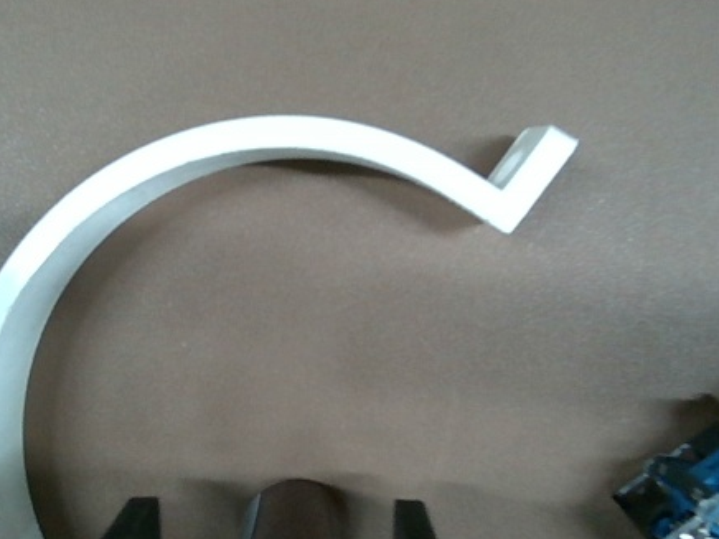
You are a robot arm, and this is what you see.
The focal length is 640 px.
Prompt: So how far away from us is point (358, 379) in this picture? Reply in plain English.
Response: Looking through the camera, point (358, 379) is about 165 mm away.

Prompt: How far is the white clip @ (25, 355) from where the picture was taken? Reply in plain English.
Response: The distance between the lens and the white clip @ (25, 355) is 150 mm.

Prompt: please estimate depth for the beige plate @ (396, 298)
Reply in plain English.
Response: This photo doesn't show any beige plate.

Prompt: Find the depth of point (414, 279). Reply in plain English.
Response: The picture puts point (414, 279) at a depth of 166 mm.

